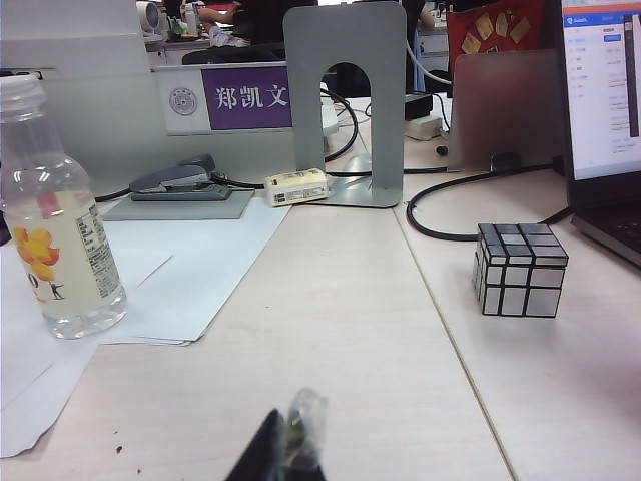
Query: If you cut out the bottle at x=47, y=202 and the cube at x=519, y=258 and pasted them in a row keeping their left-to-right order, which would be leftmost, the bottle at x=47, y=202 or the cube at x=519, y=258?
Result: the bottle
Query: If the image were spun half a turn in its own plane, would the cube at x=519, y=258 lie to the right or left of the bottle at x=47, y=202?
Result: left
